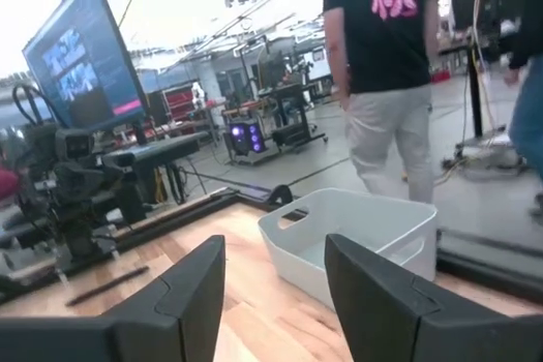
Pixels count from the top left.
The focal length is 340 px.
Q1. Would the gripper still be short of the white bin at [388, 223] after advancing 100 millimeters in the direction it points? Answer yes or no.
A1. yes

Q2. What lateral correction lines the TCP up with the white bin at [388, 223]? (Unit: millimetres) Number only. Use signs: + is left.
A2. -173

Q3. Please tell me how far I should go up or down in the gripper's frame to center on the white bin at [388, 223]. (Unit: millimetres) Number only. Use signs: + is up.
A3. -136

